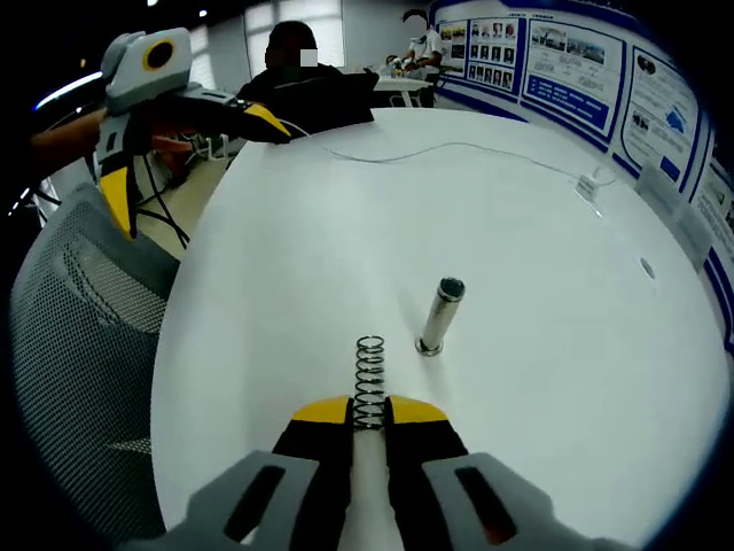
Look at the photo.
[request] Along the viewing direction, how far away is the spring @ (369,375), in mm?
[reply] It's about 129 millimetres away.
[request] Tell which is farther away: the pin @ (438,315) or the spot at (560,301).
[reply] The spot at (560,301) is further away.
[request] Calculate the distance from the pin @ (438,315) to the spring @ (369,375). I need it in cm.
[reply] Close to 5.4 centimetres.
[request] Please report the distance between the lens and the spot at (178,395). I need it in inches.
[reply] Depth: 4.5 inches.
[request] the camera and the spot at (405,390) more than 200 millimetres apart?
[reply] No
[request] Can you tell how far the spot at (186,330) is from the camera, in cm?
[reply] 14.8 centimetres from the camera.
